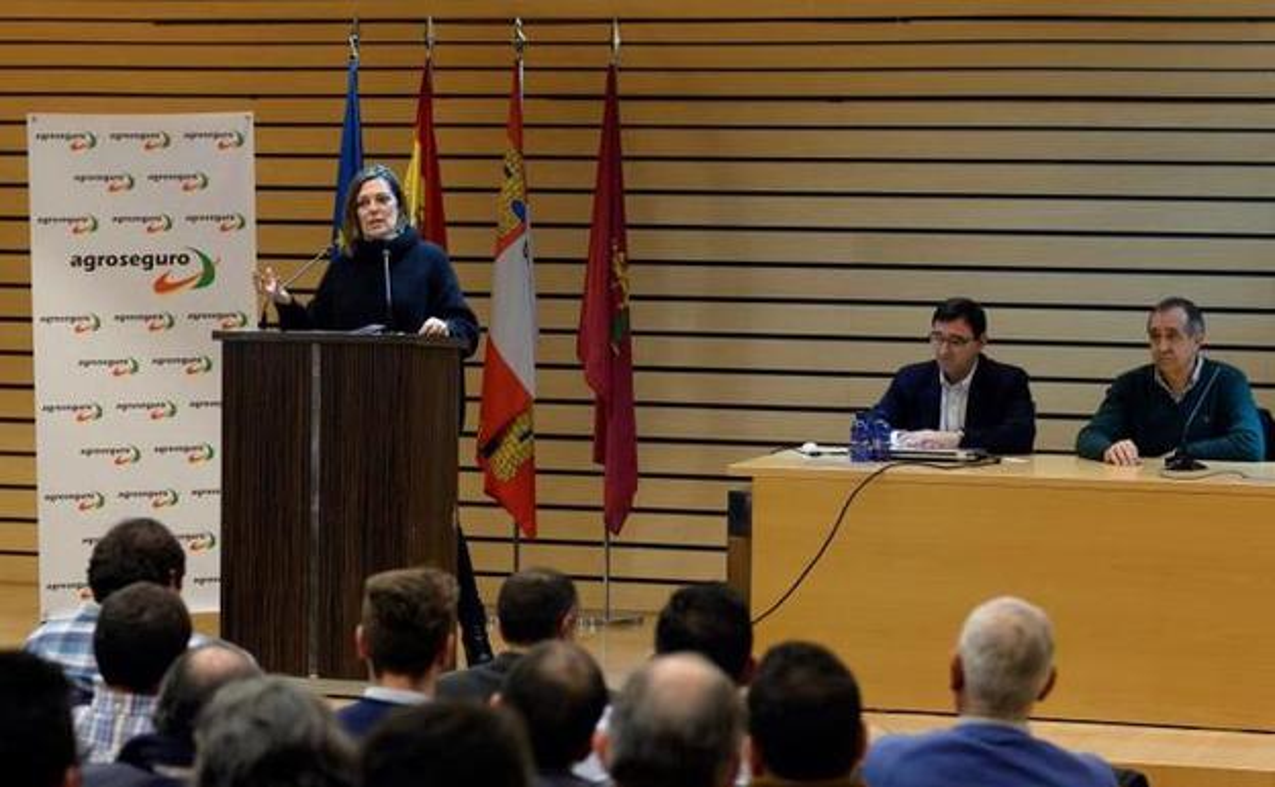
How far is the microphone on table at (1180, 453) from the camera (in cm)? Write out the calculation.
Edge pixels: (1214, 369), (1197, 470)
True size across the view ≈ 29.1 cm
Size in the image = sqrt((1214 - 1197)^2 + (470 - 369)^2) = 102 px
Focal length ≈ 3370 px
Distance = focal length * true size / size in the image = 3370 * 29.1 / 102 = 961.4 cm
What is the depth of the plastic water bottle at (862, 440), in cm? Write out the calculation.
Edge pixels: (863, 411), (861, 462)
True size across the view ≈ 15.1 cm
Size in the image = sqrt((863 - 861)^2 + (462 - 411)^2) = 51 px
Distance = focal length * true size / size in the image = 3370 * 15.1 / 51 = 997.8 cm
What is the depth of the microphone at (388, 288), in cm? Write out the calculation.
Edge pixels: (386, 248), (389, 328)
True size across the view ≈ 24.0 cm
Size in the image = sqrt((389 - 386)^2 + (328 - 248)^2) = 80 px
Distance = focal length * true size / size in the image = 3370 * 24.0 / 80 = 1011.0 cm
